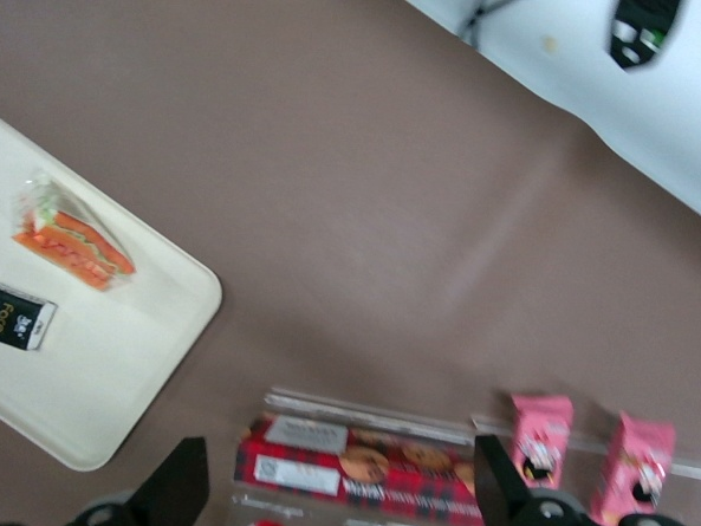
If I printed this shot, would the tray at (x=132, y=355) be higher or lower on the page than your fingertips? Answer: Higher
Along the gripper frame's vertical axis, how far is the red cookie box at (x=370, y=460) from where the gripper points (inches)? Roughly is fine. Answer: Down 5 in
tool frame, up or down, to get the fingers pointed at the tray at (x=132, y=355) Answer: Down
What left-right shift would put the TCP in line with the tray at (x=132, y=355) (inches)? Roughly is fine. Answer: Left 10 in
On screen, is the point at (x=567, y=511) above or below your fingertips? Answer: Below
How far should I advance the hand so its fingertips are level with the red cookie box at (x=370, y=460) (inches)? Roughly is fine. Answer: 9 in
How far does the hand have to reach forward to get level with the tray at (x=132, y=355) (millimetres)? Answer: 344 mm
